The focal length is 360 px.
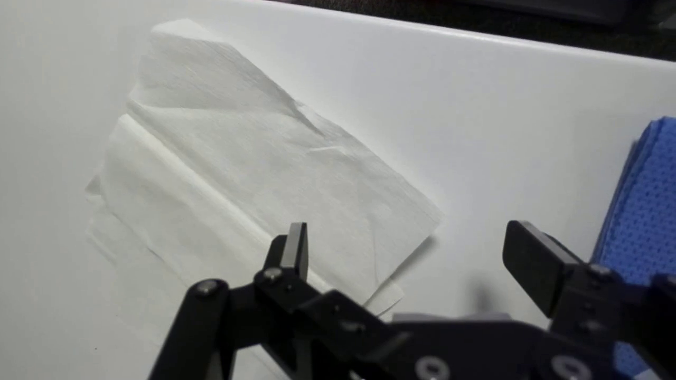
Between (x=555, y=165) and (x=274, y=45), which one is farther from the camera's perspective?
(x=274, y=45)

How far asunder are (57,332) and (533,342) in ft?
1.256

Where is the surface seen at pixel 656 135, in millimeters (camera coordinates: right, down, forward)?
(140, -23, 157)

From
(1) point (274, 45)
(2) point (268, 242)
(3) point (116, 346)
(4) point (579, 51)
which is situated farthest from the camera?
(3) point (116, 346)

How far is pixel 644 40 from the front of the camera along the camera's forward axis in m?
0.867

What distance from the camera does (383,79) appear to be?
0.197 m

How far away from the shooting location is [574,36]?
0.907 metres

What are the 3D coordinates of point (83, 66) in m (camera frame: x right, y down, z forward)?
(-0.178, -0.088, 0.258)

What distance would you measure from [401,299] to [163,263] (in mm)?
172

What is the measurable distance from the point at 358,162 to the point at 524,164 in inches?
3.38

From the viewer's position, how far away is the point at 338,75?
205 mm

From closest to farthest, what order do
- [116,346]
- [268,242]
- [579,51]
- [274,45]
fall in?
[579,51]
[274,45]
[268,242]
[116,346]

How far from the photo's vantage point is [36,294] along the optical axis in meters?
0.316

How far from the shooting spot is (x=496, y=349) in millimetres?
77

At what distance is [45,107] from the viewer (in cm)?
27.5

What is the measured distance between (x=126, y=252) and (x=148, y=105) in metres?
0.113

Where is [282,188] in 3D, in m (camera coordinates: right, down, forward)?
(-0.031, -0.001, 0.226)

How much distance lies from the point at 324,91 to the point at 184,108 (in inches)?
3.80

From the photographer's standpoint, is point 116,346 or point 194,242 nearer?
point 194,242

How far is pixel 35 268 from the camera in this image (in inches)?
12.23

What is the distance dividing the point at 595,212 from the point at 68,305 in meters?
0.386

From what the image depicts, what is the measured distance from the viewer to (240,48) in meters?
0.220

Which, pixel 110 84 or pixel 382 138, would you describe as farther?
pixel 110 84
